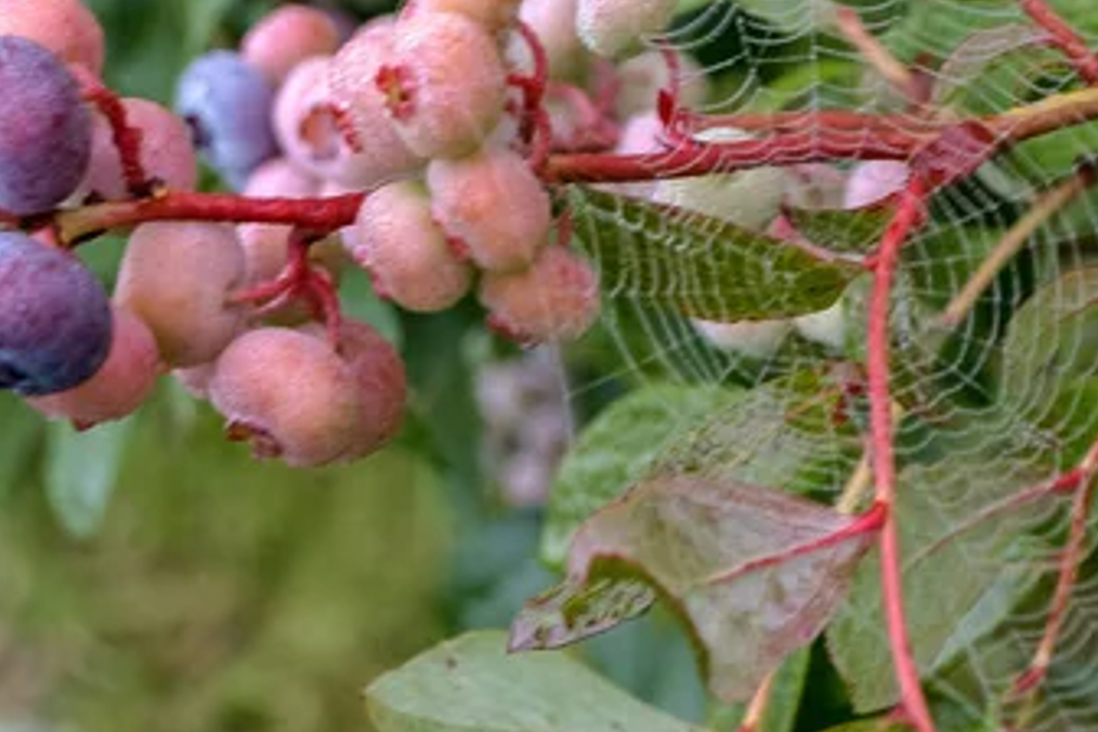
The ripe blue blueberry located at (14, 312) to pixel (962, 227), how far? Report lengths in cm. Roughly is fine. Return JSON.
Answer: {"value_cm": 11}
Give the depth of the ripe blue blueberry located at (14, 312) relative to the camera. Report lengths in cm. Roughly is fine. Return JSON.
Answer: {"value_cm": 20}
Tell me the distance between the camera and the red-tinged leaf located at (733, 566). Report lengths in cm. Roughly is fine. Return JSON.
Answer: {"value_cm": 21}
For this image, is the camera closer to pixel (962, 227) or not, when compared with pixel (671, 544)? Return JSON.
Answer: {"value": false}
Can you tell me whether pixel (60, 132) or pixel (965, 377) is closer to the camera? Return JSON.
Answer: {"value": "pixel (60, 132)"}
